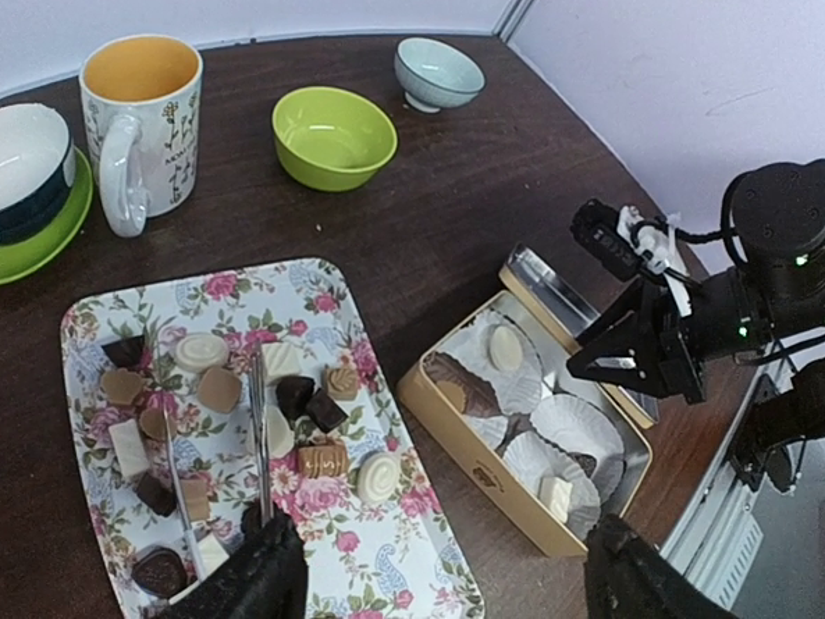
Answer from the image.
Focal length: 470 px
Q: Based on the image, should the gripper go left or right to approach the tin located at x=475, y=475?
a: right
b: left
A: a
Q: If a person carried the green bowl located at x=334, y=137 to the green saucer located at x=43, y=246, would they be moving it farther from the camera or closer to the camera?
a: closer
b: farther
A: a
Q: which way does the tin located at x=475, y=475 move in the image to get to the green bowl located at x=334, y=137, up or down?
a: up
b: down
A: a
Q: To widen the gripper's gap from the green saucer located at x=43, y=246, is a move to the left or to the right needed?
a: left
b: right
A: b
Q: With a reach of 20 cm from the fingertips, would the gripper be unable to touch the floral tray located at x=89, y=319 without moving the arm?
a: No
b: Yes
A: b
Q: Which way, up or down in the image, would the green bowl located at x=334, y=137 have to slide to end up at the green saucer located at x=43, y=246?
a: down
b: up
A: a
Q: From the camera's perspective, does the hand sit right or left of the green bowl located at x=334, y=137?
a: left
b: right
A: b
